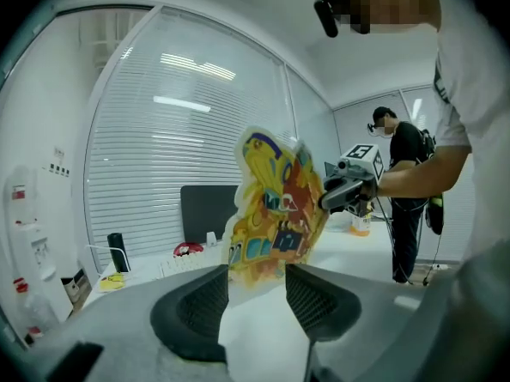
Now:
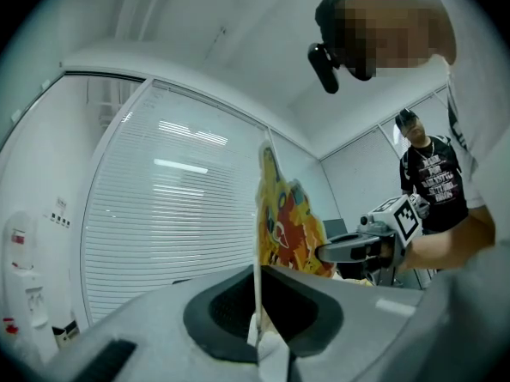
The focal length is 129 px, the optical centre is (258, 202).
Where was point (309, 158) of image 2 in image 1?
[322, 105]
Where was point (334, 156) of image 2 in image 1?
[348, 109]
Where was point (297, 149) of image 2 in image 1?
[311, 93]
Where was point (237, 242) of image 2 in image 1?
hidden
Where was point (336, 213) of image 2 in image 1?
hidden
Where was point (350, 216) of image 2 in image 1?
hidden
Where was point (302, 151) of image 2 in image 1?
[316, 96]
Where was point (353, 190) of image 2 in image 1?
hidden
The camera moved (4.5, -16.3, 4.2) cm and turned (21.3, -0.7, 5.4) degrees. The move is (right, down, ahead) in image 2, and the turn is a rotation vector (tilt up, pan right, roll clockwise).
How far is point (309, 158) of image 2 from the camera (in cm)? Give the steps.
Same point in image 1: (322, 105)
Lens distortion: too large to triangulate
Depth ≈ 190.4 cm
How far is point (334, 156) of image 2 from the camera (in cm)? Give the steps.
Same point in image 1: (348, 109)
Lens distortion: too large to triangulate
Depth ≈ 196.4 cm
